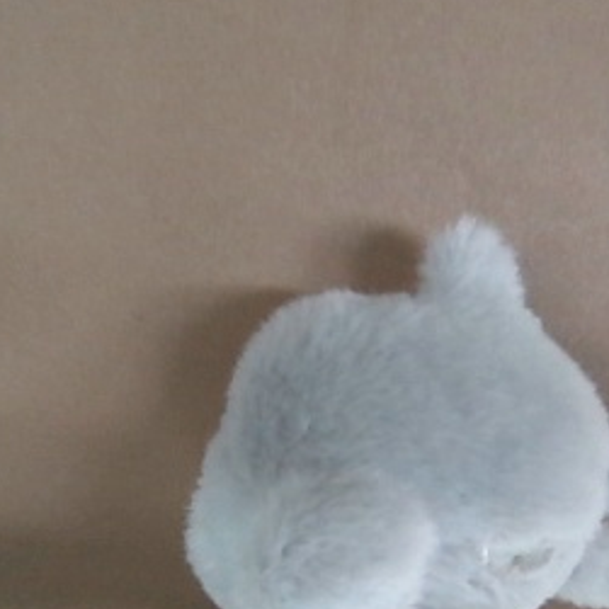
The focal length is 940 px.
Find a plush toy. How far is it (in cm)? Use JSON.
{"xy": [418, 474], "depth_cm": 17.3}
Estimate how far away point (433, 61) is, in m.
0.22
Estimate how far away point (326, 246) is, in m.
0.22
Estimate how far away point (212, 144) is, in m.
0.21
